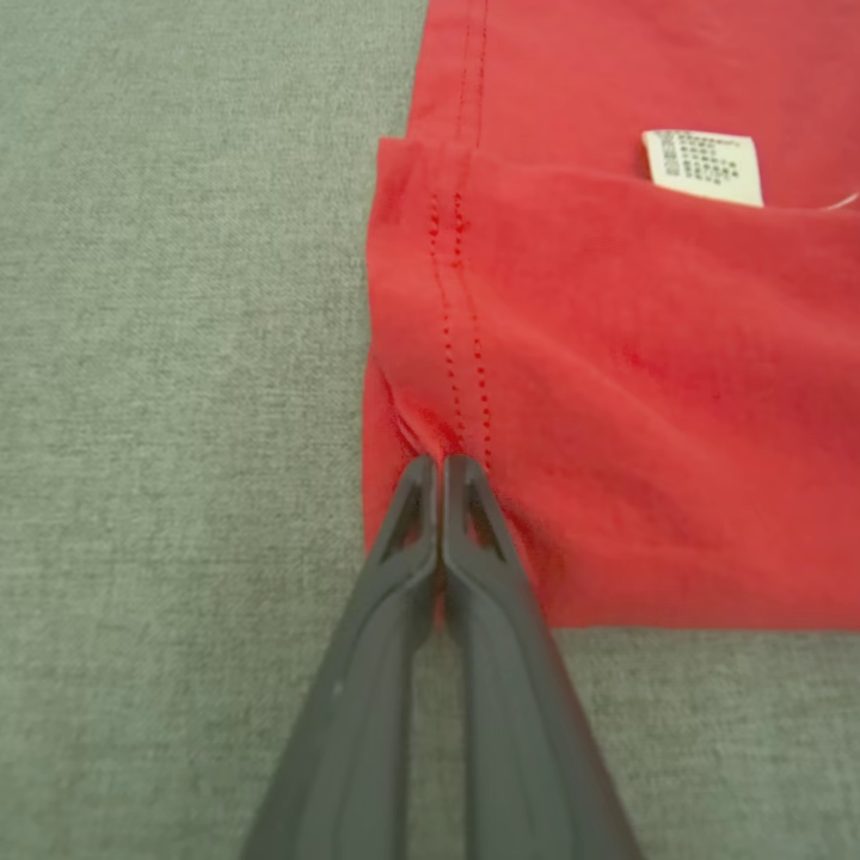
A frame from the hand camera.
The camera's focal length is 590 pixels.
- approx. length of the white care label located at (702, 163): 3 centimetres
- camera-nearest of the garment located at (819, 404) and the white care label located at (702, 163): the garment
